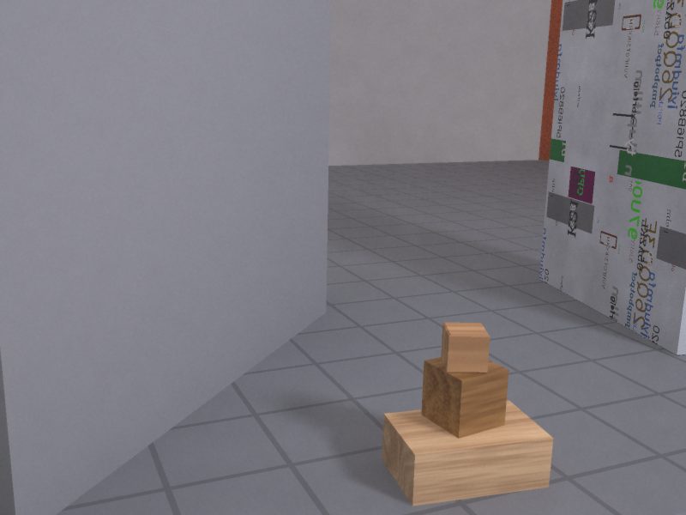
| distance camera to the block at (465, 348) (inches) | 12.0 |
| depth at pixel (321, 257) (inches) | 20.6 |
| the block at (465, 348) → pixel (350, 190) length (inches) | 33.1 |
